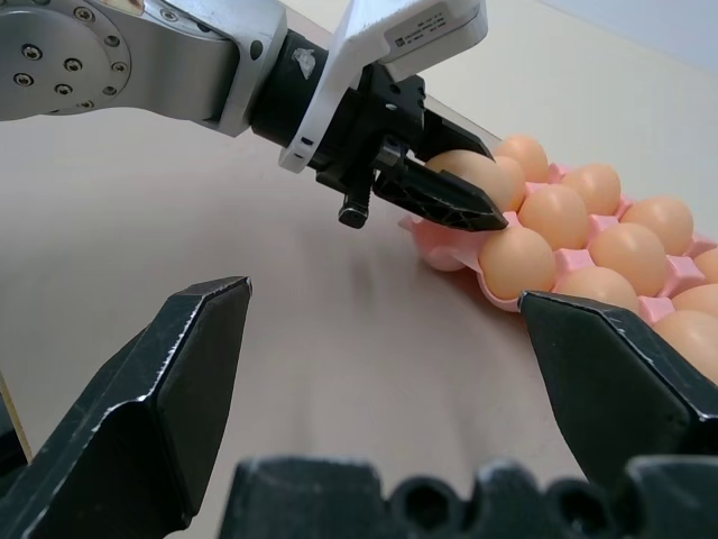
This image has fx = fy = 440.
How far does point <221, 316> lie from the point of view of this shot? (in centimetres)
Somewhere near 8.0 cm.
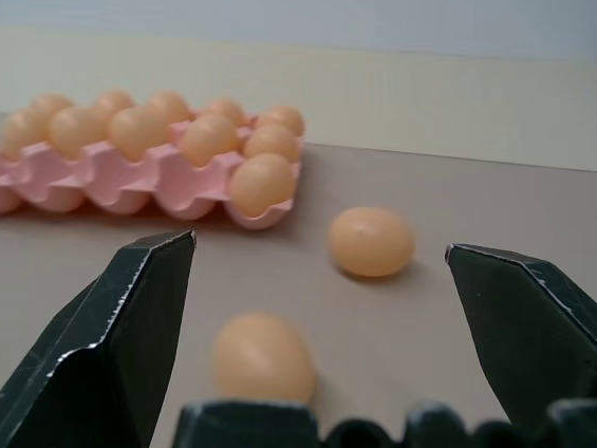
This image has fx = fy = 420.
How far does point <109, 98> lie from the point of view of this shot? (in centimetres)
Somewhere near 34.3 cm.
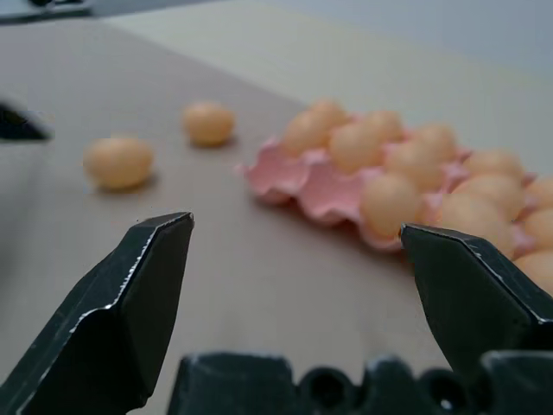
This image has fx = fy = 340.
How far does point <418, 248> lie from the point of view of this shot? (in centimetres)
Somewhere near 9.2 cm.
